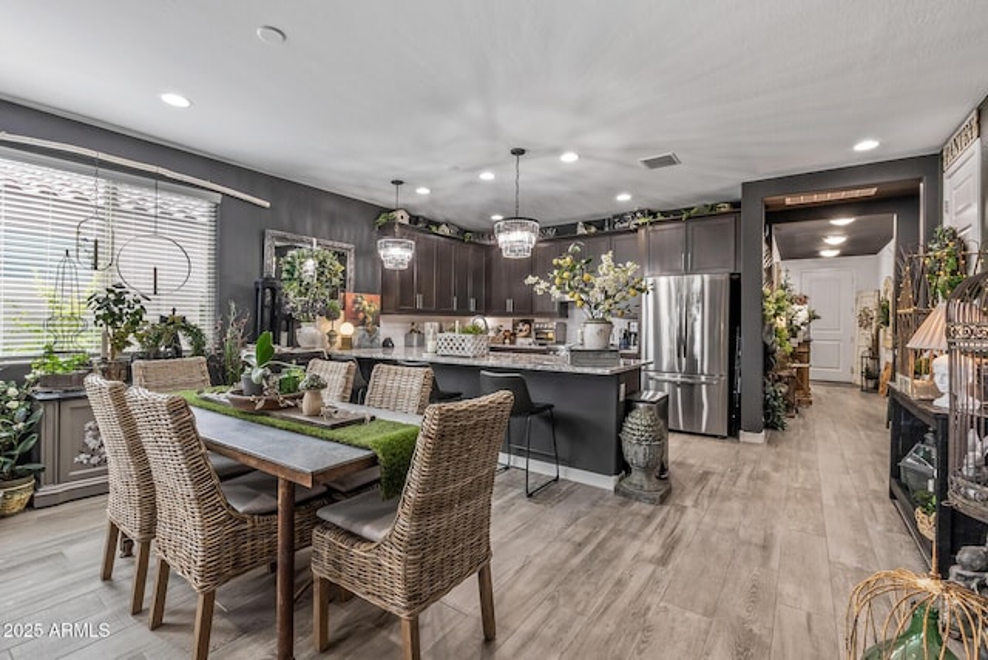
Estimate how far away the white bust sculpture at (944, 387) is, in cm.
245.1
